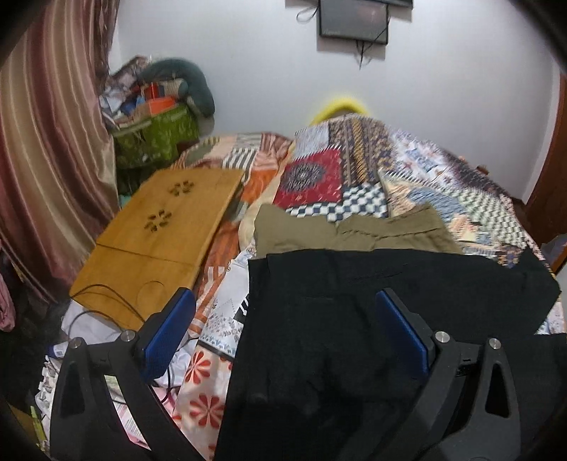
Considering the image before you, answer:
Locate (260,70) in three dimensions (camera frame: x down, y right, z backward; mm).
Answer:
(-963, -153, -1068)

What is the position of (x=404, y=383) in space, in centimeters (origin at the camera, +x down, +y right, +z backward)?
(13.8, 10.6, -13.8)

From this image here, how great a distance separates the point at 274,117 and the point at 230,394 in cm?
142.7

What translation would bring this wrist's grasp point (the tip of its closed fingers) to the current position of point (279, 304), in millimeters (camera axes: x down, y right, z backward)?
(46, -7, -94)

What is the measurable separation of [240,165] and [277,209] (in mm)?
436

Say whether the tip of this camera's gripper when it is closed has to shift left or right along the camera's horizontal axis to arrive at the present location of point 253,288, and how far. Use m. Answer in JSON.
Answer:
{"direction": "left", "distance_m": 0.038}

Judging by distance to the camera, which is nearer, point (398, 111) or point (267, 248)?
point (267, 248)

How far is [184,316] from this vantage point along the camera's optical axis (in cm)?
9.3

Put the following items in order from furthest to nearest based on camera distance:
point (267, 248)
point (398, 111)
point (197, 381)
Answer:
point (398, 111) > point (267, 248) > point (197, 381)

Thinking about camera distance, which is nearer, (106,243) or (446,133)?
(106,243)

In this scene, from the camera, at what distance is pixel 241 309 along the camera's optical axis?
0.752 ft

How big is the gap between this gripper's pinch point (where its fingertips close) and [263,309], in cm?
10.8

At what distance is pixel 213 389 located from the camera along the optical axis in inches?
6.48

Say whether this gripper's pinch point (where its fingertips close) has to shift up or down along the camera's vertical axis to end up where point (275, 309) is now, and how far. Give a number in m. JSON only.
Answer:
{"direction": "down", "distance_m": 0.050}

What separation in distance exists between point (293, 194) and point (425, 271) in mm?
313

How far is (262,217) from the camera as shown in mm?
312

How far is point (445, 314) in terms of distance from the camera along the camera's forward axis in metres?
0.178

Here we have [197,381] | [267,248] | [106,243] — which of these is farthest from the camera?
[106,243]

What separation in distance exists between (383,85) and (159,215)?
4.421 ft

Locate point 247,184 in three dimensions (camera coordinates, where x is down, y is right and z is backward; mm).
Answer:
(-140, -120, -673)

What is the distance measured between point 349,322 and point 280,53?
1.373 meters

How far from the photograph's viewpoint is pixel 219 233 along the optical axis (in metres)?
0.478

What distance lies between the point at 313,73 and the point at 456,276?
1.295 m

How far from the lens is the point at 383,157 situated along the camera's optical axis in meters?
0.484

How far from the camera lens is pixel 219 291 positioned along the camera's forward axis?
0.837ft

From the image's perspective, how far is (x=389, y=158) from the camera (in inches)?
18.92

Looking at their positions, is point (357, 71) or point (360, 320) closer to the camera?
point (360, 320)
